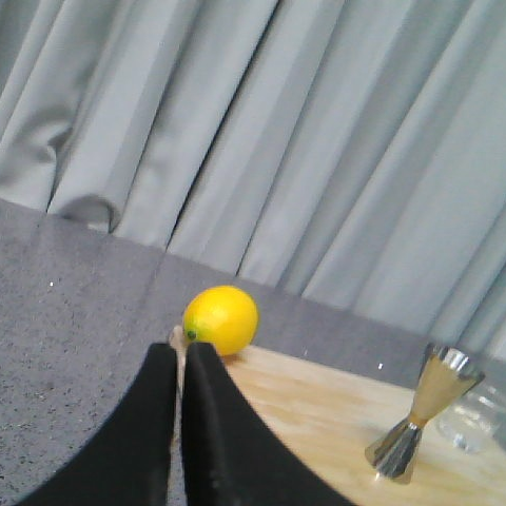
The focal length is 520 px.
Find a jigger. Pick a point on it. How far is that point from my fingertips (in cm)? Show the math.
Where the fingertips would meet: pixel (181, 379), depth ≈ 11.6 cm
Jigger: pixel (448, 374), depth ≈ 40.5 cm
Ahead = object depth − fingertip depth = 40.5 − 11.6 = 28.9 cm
Right of the fingertips ≈ 20.5 cm
Down from the fingertips ≈ 7.7 cm
Straight-line distance = √(ahead² + right² + down²) = √(28.9² + 20.5² + 7.7²) = 36.3 cm
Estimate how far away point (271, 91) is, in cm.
69.4
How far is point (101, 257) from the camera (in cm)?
66.5
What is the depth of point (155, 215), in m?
0.755
